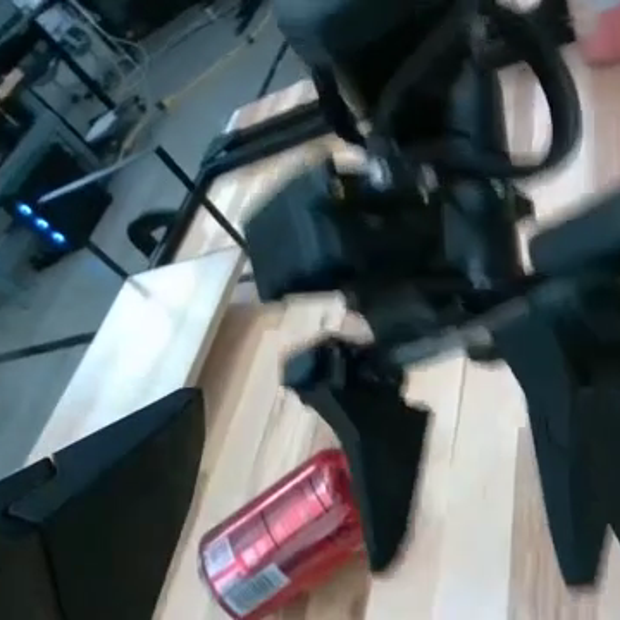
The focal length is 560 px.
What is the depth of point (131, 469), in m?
0.08
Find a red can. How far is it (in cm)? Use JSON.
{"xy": [288, 539], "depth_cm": 32.6}
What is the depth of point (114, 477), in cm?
7.2
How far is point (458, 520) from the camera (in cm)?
34.0
